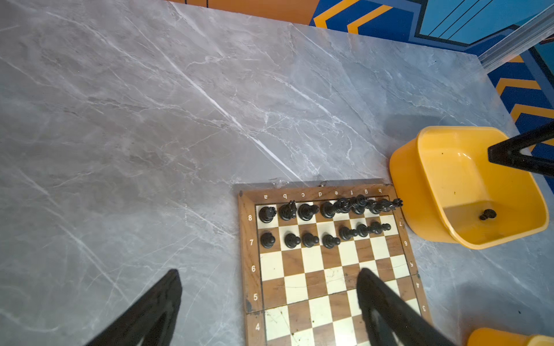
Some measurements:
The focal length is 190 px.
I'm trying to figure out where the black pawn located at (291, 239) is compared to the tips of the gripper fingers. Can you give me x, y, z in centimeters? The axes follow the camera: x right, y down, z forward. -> [2.5, 2.5, 13.0]
